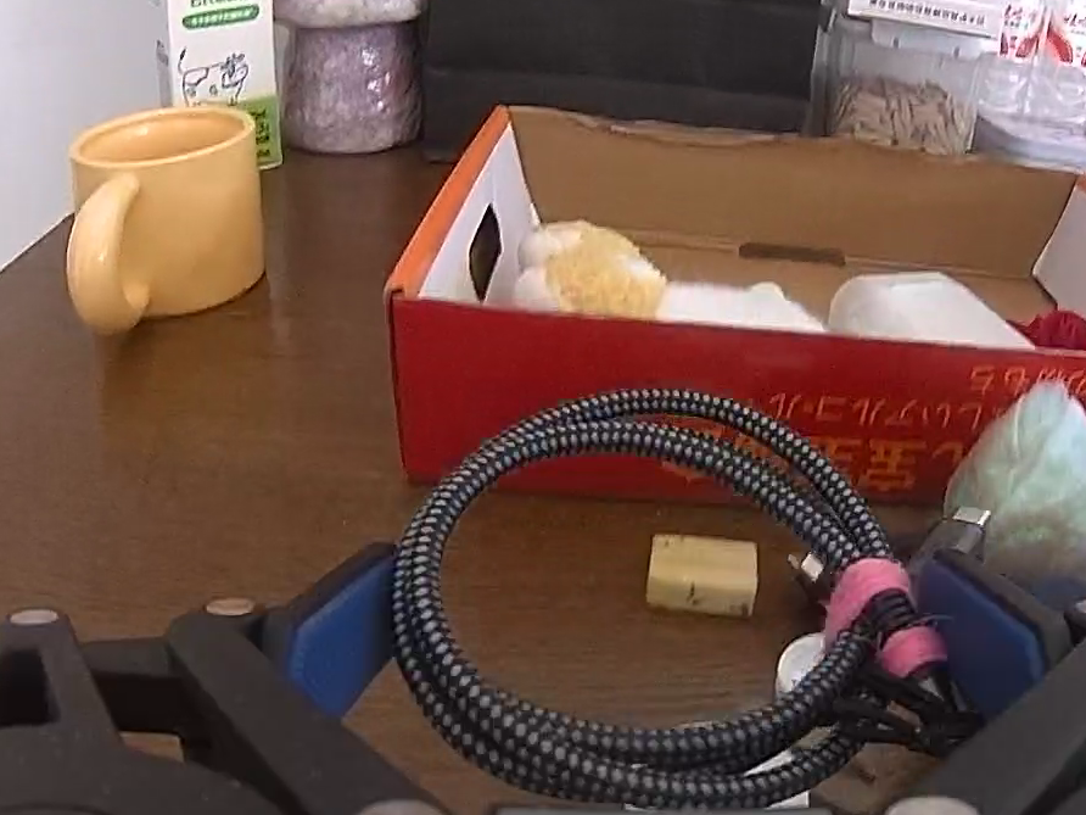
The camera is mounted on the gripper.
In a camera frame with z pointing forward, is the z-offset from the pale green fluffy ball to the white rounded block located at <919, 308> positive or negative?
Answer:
Positive
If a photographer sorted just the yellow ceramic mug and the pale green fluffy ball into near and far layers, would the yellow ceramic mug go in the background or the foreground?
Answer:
The background
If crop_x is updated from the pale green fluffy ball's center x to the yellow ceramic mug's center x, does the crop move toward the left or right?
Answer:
Left
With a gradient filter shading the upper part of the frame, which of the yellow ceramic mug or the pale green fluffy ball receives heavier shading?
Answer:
The yellow ceramic mug
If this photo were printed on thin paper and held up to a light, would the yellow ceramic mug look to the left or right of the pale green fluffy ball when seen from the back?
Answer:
Right
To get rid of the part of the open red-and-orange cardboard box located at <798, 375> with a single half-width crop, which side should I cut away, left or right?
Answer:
Right
